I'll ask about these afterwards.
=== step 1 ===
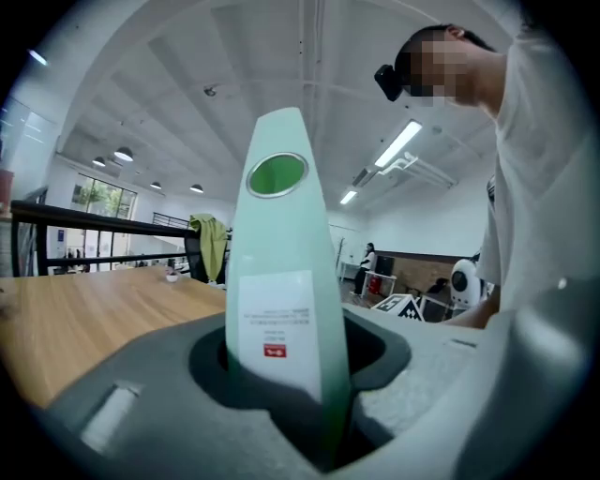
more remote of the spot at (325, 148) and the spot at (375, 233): the spot at (375, 233)
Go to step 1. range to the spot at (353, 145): 2.7 meters
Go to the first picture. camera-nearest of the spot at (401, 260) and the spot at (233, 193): the spot at (401, 260)
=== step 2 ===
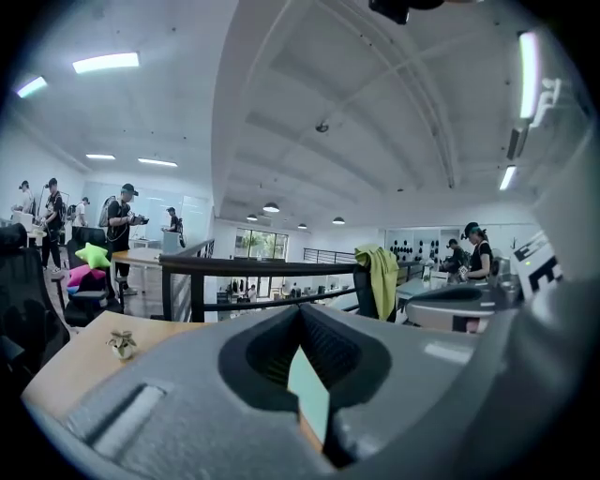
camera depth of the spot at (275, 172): 4.6 meters
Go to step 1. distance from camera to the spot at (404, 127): 1.3 meters
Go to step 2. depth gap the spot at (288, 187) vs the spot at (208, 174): 1.7 meters
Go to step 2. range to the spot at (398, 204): 4.9 meters
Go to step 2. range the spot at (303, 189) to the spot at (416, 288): 5.3 meters
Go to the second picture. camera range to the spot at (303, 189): 5.8 meters
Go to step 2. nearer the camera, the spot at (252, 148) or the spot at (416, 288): the spot at (416, 288)
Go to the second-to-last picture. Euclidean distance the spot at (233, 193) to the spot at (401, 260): 6.7 meters
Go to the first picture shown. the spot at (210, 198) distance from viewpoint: 5.7 meters
